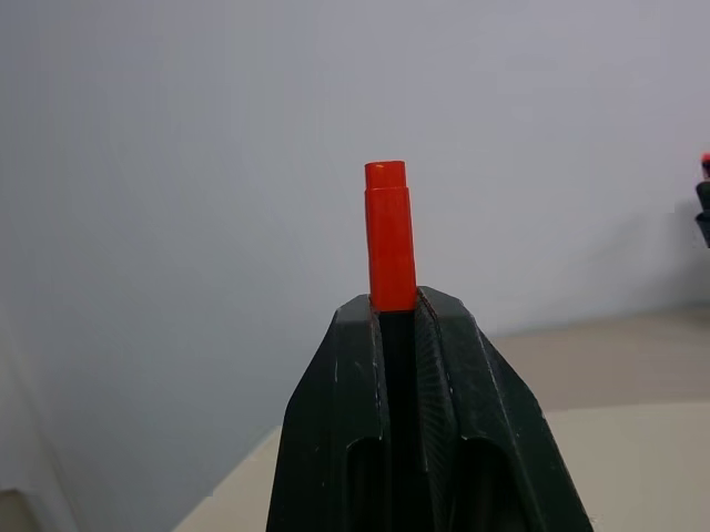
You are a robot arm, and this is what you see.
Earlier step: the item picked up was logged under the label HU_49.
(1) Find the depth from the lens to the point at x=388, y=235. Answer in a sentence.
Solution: The depth of the point at x=388, y=235 is 9.6 centimetres.
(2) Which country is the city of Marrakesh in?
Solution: Morocco
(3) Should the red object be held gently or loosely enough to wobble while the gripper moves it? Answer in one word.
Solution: Gently
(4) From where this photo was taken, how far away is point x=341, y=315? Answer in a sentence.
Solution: From the lens, point x=341, y=315 is about 8.4 centimetres away.
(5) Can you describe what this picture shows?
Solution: A dark two-fingered gripper holds a red, cap-like cylindrical object upright in front of a plain pale wall, with a beige surface below and part of a red and black item at the right edge.
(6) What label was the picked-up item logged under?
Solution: HU_49
